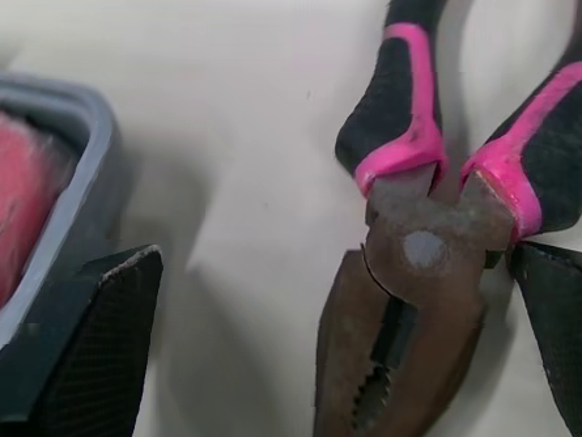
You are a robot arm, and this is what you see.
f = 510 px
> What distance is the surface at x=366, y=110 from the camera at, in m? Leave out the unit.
0.104
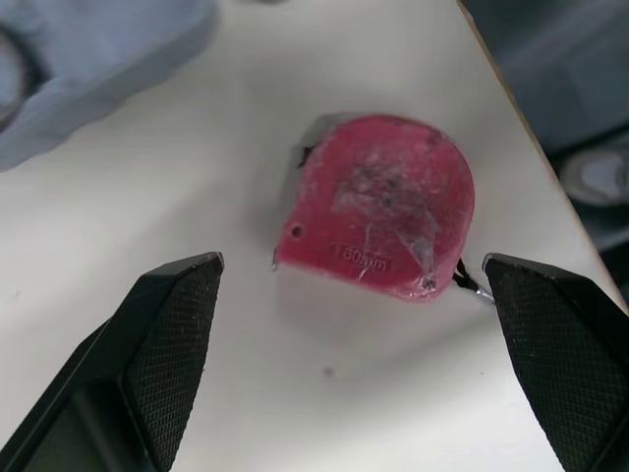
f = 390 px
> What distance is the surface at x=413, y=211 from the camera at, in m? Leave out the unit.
0.113
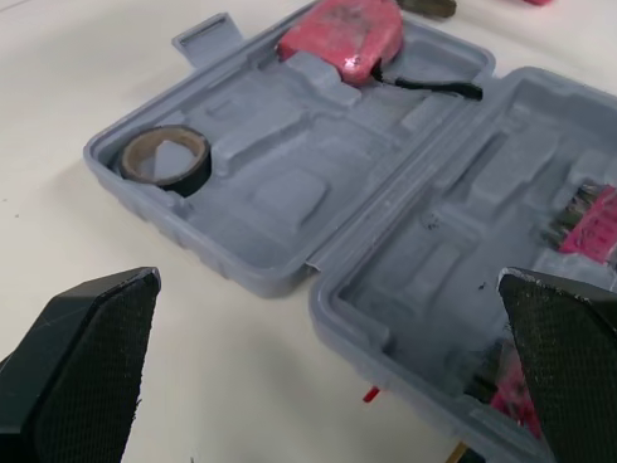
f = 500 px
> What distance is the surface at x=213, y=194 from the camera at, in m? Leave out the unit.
0.228
